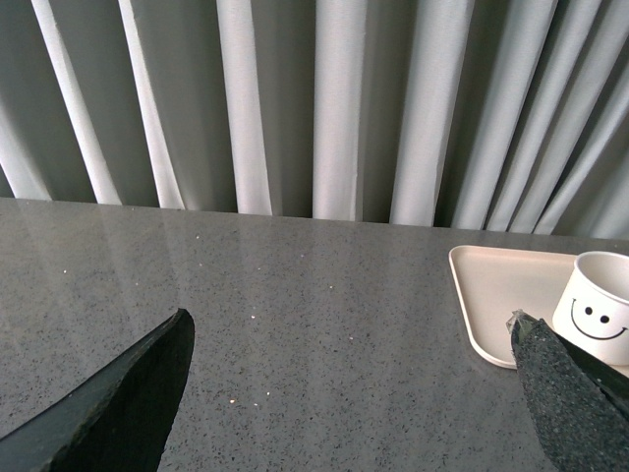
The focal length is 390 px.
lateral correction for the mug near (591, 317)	right
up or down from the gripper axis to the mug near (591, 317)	down
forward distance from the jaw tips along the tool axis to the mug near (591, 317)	21.9 centimeters
